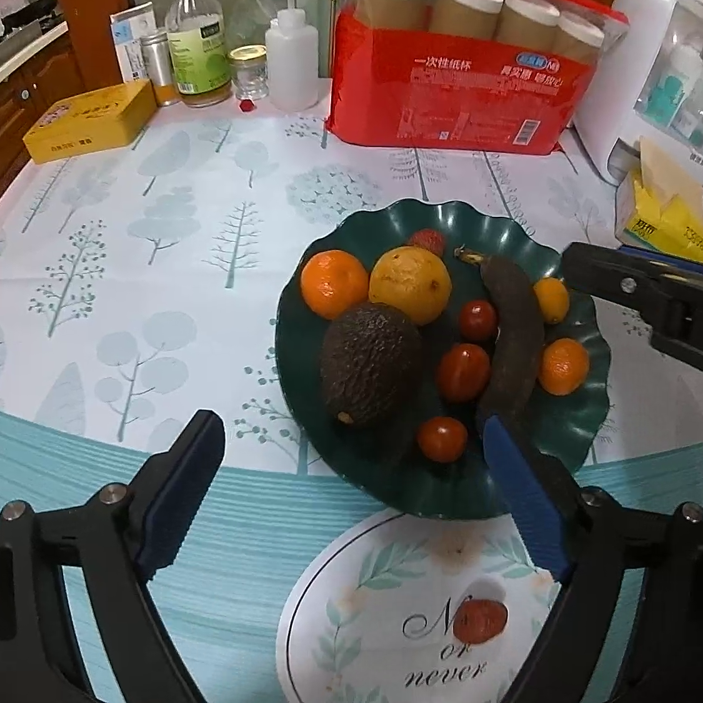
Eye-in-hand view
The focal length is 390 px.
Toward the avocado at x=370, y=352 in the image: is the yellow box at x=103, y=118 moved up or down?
down

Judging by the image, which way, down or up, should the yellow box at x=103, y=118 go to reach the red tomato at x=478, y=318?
down

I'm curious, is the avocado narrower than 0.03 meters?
no

